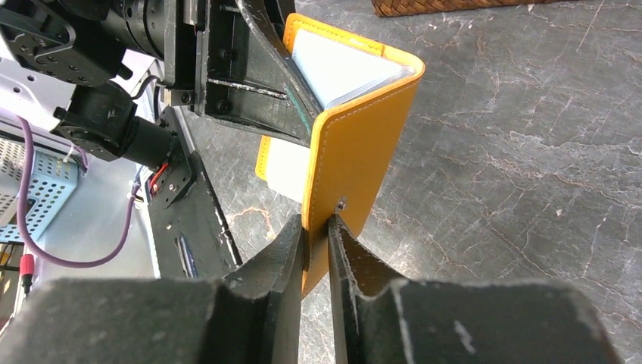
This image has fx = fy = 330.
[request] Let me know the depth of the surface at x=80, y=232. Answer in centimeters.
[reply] 61.2 cm
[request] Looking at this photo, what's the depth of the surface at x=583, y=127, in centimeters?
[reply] 19.8 cm
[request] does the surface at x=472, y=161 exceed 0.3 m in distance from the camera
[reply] no
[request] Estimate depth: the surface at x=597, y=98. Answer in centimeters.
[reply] 19.9 cm
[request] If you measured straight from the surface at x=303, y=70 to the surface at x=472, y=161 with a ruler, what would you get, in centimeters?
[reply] 13.7 cm
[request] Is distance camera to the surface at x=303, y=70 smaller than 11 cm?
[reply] no
